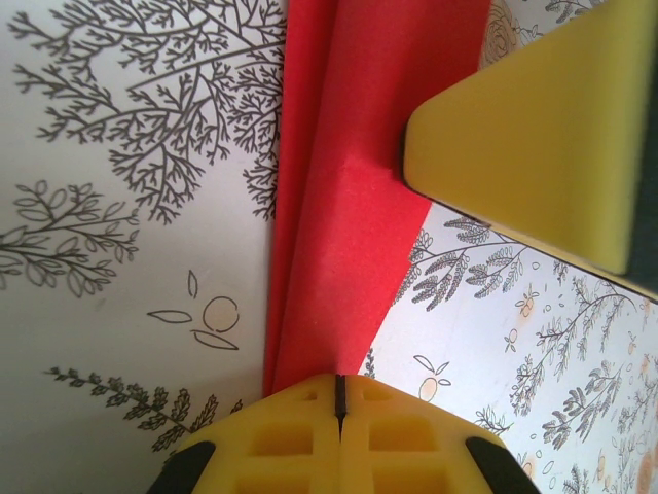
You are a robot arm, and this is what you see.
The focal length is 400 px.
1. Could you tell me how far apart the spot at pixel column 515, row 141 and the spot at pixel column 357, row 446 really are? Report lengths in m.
0.052 m
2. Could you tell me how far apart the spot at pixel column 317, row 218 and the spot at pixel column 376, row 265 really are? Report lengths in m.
0.020 m
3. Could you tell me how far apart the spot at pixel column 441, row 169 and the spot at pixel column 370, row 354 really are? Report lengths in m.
0.055 m
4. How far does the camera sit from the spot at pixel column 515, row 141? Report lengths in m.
0.059 m
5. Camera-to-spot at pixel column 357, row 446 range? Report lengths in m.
0.061 m
